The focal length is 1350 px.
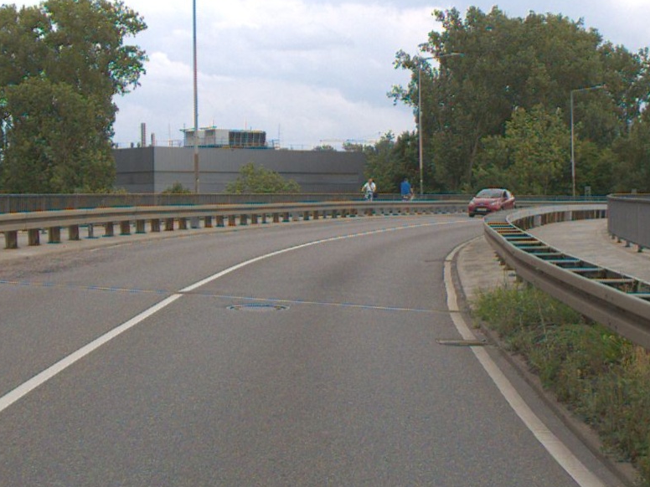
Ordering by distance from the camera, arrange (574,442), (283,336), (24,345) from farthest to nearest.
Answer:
(283,336) → (24,345) → (574,442)

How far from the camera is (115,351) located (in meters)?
12.1

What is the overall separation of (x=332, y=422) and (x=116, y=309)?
23.8ft

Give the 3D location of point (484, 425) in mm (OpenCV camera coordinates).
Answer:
(1046, 1138, 9001)

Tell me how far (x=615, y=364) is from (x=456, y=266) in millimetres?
13646

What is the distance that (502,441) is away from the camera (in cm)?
845

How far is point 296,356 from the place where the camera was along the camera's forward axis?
1219 cm

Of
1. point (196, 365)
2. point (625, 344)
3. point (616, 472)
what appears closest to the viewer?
point (616, 472)

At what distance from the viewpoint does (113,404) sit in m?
9.37

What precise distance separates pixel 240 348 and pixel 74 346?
1.51 meters

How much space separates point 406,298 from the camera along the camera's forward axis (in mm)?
17883

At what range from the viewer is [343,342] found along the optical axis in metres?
13.1

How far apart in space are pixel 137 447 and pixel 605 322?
3919 mm

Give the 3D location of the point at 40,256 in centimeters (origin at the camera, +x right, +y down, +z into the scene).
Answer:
(-502, 22, 2370)

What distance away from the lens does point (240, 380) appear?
34.4 ft

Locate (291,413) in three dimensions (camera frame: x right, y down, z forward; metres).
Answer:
(-0.23, 1.09, 9.12)

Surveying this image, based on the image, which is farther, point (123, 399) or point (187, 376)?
point (187, 376)

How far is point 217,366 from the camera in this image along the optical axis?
1119cm

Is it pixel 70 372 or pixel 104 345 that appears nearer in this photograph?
pixel 70 372

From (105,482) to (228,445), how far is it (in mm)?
1243

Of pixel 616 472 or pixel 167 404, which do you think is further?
pixel 167 404

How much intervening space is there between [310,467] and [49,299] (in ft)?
31.6

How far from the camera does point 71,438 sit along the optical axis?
813 centimetres
